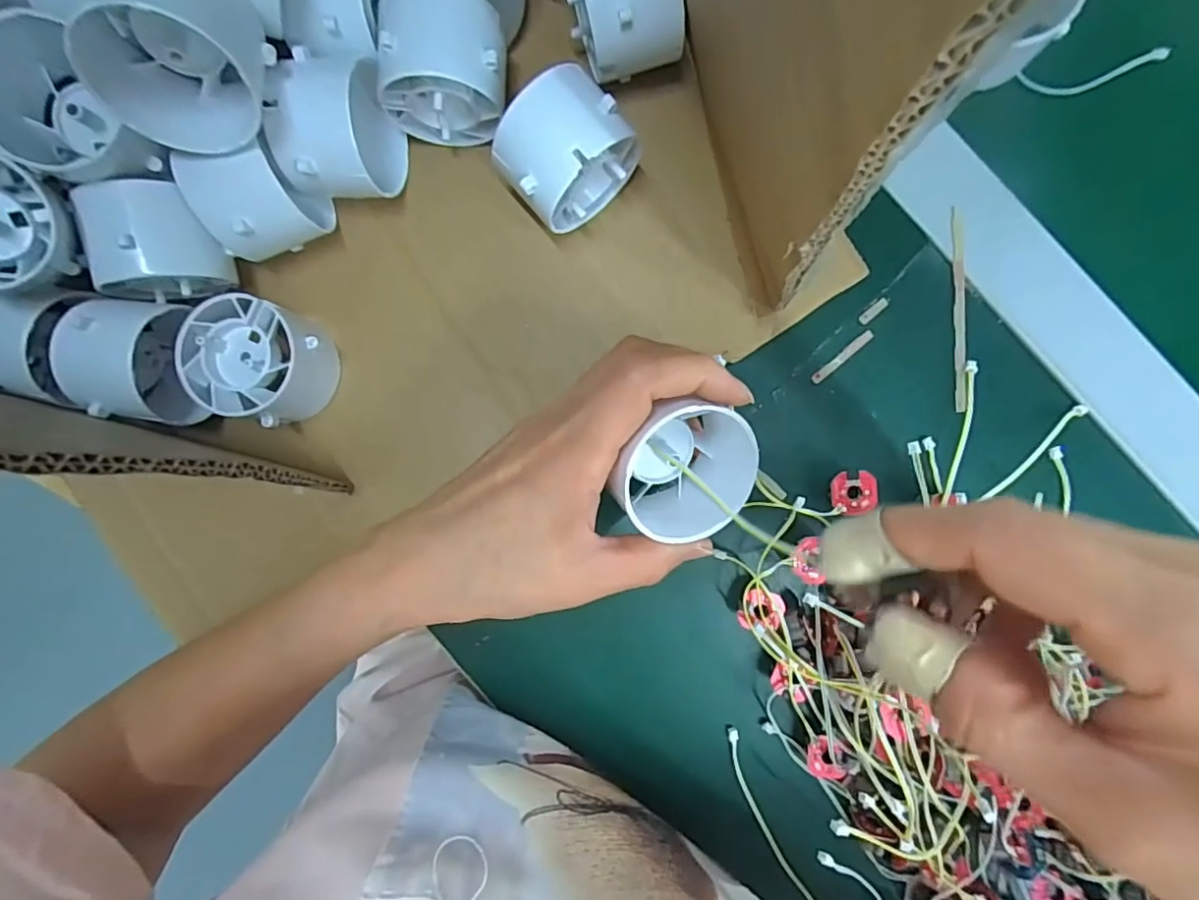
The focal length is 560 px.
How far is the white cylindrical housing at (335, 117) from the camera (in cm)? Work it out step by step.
Endpoints: (264, 134), (405, 134)
Physical span: about 5.7 cm
Span in the image = 405 - 264 = 141 px
Distance = focal length * physical span / span in the image = 560 * 5.7 / 141 = 22.6 cm
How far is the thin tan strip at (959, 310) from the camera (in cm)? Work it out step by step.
Endpoints: (956, 211), (961, 412)
Physical span: about 9.0 cm
Span in the image = sqrt((961 - 956)^2 + (412 - 211)^2) = 201 px
Distance = focal length * physical span / span in the image = 560 * 9.0 / 201 = 25.1 cm
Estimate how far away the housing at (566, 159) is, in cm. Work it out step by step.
Endpoints: (518, 93), (612, 200)
Physical span: about 5.7 cm
Span in the image = sqrt((612 - 518)^2 + (200 - 93)^2) = 142 px
Distance = focal length * physical span / span in the image = 560 * 5.7 / 142 = 22.5 cm
